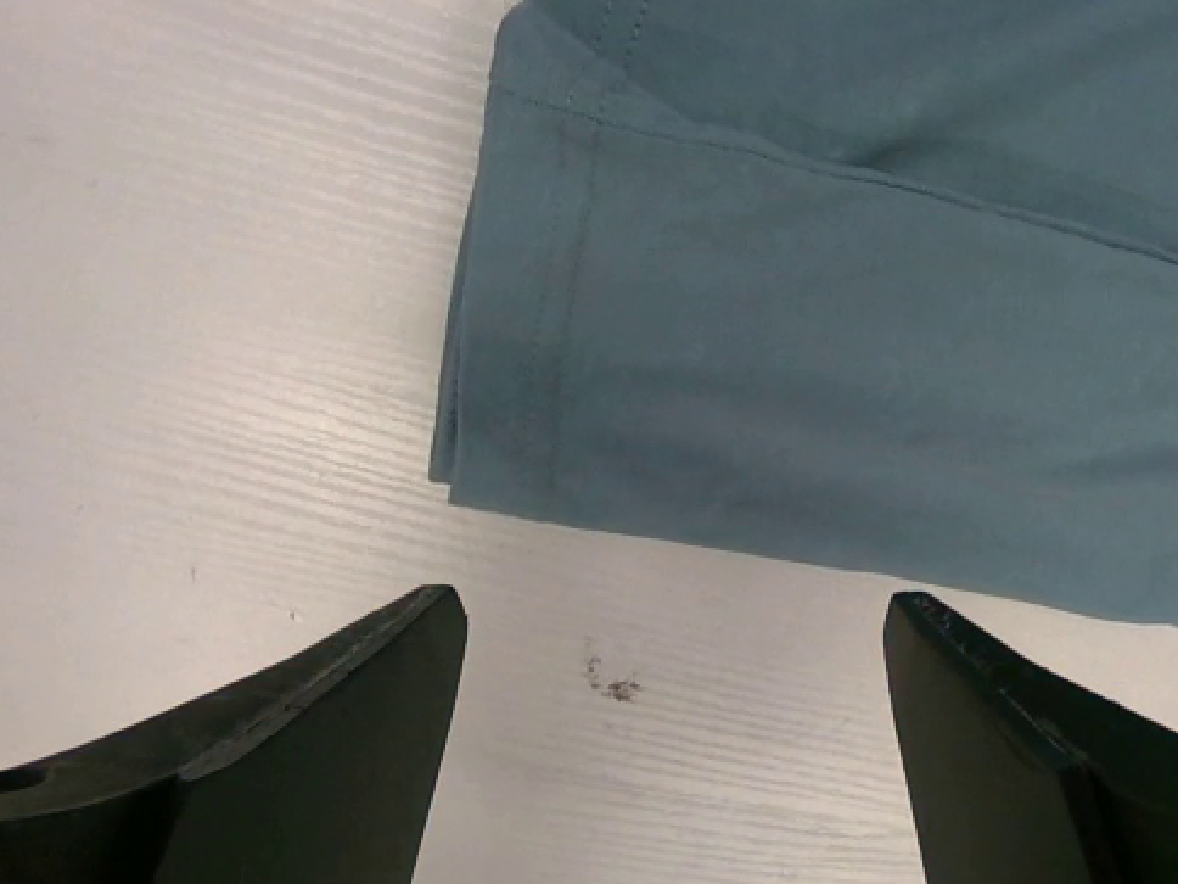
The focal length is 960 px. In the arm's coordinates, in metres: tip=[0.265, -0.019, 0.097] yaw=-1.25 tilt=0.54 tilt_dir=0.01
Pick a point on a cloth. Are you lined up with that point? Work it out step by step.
Cloth: pixel (1035, 254)
Spot straight below the gripper: (624, 448)
Offset right in the picture ≈ 0.097 m
Offset up in the picture ≈ 0.044 m
Picture right, in the arm's axes = (cos(yaw), sin(yaw)) = (cos(-1.25), sin(-1.25)) = (0.315, -0.949)
Picture up, in the arm's axes = (-sin(yaw), cos(yaw)) = (0.949, 0.315)
Move = offset right · picture right + offset up · picture up = 0.097 · (0.315, -0.949) + 0.044 · (0.949, 0.315) = (0.072, -0.078) m
New position = tip + move = (0.265, -0.019) + (0.072, -0.078) = (0.337, -0.097) m
Distance to move = √(0.072² + (-0.078)²) = 0.106 m
Lined up (within 0.02 m)? 0.106 ≥ 0.02, so no
